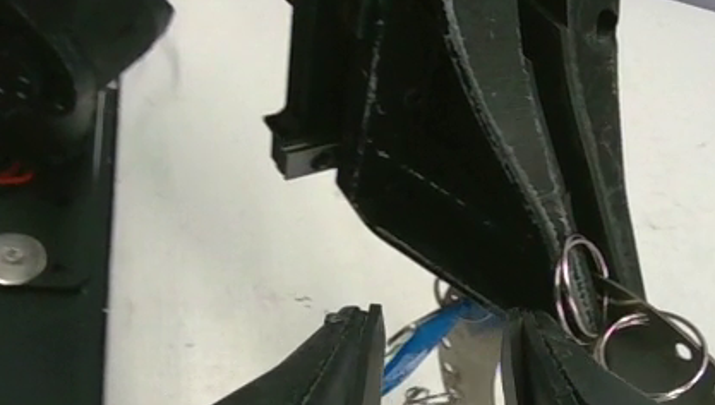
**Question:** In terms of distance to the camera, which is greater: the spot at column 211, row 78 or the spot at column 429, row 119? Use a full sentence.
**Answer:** Comparing the spot at column 211, row 78 with the spot at column 429, row 119, the object at greater depth is the spot at column 211, row 78.

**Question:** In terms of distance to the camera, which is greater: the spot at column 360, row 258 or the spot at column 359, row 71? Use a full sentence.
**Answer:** Comparing the spot at column 360, row 258 with the spot at column 359, row 71, the object at greater depth is the spot at column 360, row 258.

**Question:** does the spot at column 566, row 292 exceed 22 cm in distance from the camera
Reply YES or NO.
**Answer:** NO.

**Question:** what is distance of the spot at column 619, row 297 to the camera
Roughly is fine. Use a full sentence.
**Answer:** Along the camera's viewing axis, the spot at column 619, row 297 is 16 cm out.

